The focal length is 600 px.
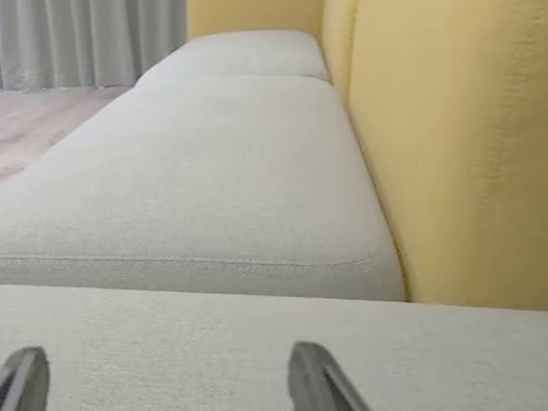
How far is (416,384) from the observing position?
1.200 ft

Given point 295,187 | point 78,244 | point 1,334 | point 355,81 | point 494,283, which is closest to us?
point 1,334

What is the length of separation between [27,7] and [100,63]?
0.557 meters

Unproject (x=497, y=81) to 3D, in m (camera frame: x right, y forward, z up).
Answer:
(0.180, 0.557, 0.098)

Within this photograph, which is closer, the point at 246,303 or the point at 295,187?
the point at 246,303

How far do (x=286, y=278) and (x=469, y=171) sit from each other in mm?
196

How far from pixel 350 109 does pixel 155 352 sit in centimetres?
116.4

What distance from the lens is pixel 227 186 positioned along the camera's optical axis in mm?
774

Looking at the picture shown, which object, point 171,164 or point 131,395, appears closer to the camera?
point 131,395

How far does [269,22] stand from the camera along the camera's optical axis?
2912mm

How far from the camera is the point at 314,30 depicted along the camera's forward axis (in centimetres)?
287.8

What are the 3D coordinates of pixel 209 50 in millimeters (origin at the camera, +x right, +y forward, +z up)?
(-245, 2303, 561)

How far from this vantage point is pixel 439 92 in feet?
2.219

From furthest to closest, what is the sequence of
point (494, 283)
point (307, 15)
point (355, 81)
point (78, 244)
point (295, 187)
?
point (307, 15), point (355, 81), point (295, 187), point (78, 244), point (494, 283)

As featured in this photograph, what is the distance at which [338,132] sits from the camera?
1117 millimetres

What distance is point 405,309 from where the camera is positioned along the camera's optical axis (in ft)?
1.571

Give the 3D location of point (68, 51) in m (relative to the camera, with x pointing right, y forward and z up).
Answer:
(-1.316, 3.871, 0.992)

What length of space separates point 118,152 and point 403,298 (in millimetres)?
473

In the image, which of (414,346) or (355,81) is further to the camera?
(355,81)

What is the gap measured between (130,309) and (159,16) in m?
3.640

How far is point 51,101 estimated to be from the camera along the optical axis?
3.452 metres

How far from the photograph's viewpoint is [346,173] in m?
0.892

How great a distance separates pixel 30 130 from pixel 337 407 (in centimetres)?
296.7
